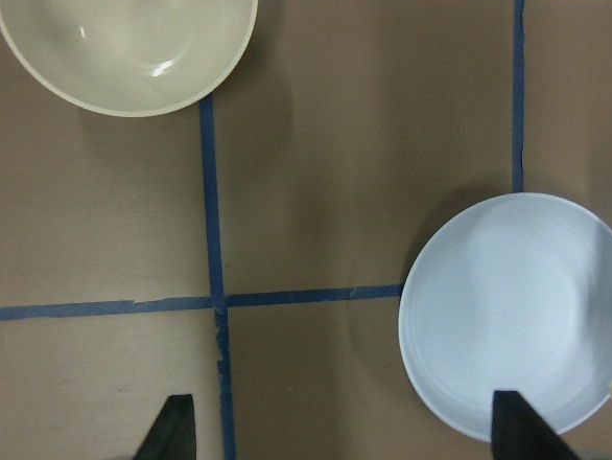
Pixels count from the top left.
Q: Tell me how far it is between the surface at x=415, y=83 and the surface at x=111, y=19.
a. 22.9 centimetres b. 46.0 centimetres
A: a
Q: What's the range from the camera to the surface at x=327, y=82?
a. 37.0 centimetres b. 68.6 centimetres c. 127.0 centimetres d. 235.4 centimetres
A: a
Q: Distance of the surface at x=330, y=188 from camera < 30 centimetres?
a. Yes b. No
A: b
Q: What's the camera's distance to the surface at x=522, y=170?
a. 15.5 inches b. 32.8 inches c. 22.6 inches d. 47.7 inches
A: a
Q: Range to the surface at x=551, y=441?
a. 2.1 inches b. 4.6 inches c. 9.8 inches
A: b
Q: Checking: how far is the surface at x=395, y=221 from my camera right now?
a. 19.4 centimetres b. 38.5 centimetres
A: b
